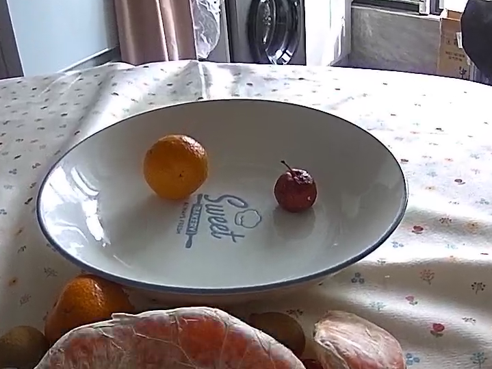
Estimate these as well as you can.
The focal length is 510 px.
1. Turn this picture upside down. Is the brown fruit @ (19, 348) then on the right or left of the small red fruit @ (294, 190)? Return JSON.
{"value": "right"}
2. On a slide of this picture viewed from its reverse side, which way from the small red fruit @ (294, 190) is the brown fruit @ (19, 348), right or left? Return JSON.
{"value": "right"}
